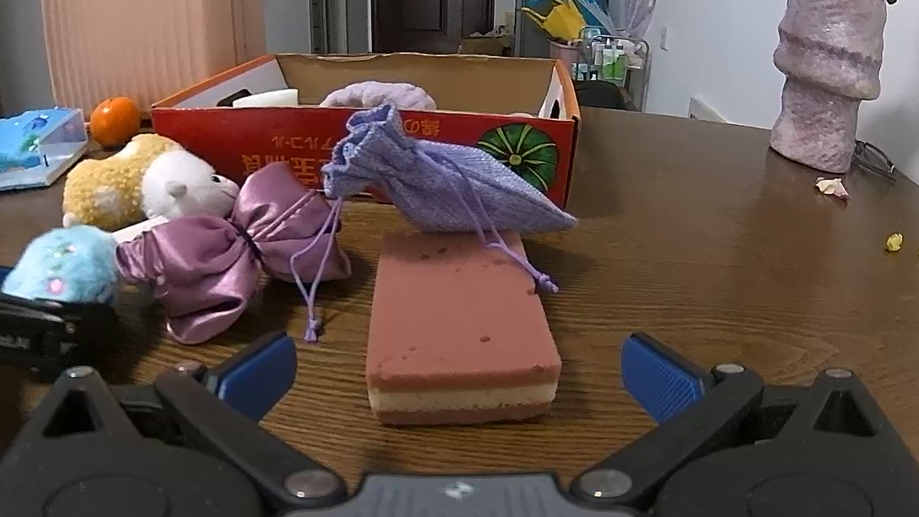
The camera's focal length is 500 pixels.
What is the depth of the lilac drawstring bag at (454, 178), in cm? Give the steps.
Physical size ≈ 4.3 cm
Edge pixels: (437, 231), (466, 146)
Apparent size = √((466 − 437)² + (231 − 146)²) = 90 px
Depth = focal length × physical size ÷ apparent size = 500 × 4.3 ÷ 90 = 23.9 cm
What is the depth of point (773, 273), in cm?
28.4
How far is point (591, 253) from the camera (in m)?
0.304
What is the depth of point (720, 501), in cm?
4.8
